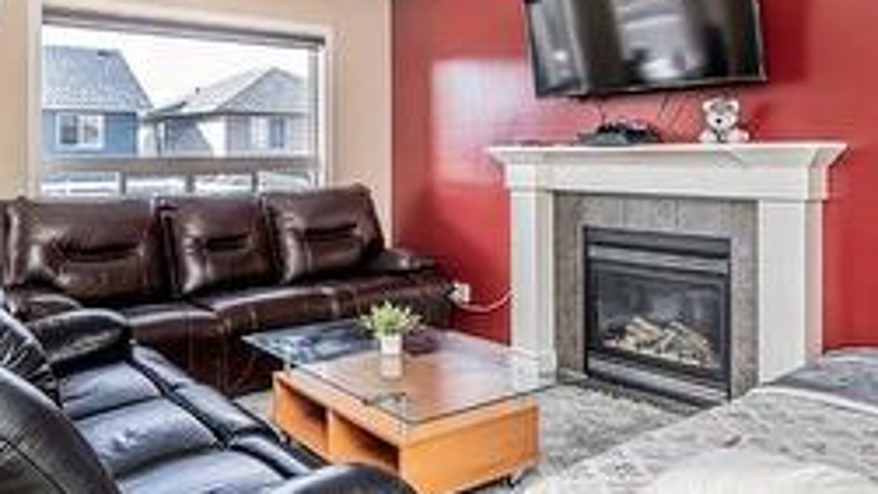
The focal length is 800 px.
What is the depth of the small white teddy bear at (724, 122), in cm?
356.4
